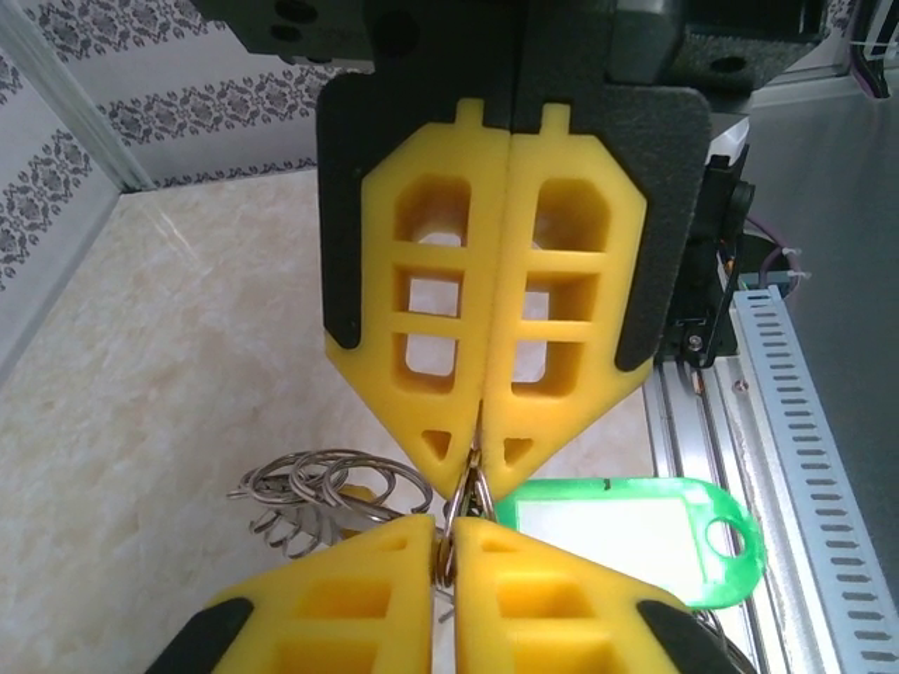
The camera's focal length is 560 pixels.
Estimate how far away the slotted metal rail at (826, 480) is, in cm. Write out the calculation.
Actual size ≈ 4.2 cm
Edge pixels: (789, 493), (846, 474)
Apparent size = √((846 - 789)² + (493 - 474)²) = 60 px
Depth = focal length × actual size / apparent size = 560 × 4.2 / 60 = 39.2 cm
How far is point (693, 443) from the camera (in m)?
0.429
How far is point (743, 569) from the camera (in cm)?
9.3
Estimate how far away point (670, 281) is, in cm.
8.1
